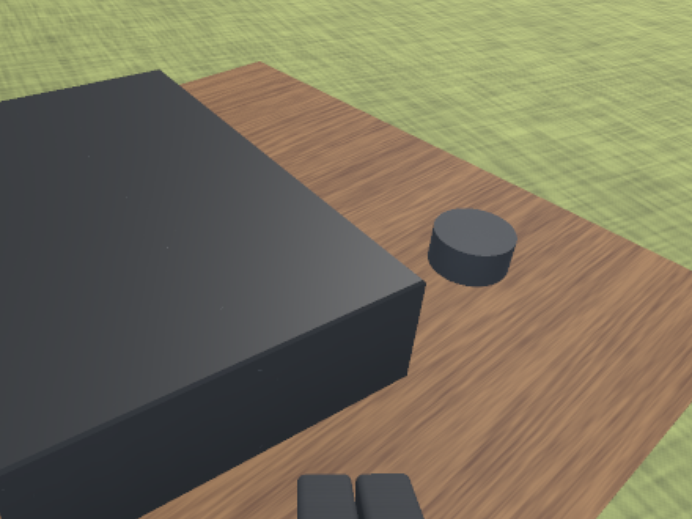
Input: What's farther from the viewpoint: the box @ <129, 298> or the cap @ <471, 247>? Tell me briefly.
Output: Looks like the cap.
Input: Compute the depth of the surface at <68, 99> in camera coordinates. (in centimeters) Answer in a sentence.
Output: I'd estimate 24.3 centimeters.
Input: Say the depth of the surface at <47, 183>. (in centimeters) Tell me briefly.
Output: About 19.8 centimeters from the camera.
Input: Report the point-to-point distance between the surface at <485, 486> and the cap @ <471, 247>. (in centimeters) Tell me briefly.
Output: Close to 8.5 centimeters.
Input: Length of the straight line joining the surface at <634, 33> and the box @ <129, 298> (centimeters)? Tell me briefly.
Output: Close to 42.3 centimeters.
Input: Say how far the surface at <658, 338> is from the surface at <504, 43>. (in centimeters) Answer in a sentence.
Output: It comes to 26.6 centimeters.
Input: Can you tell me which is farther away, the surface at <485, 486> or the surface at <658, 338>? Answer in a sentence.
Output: The surface at <658, 338> sits farther back.
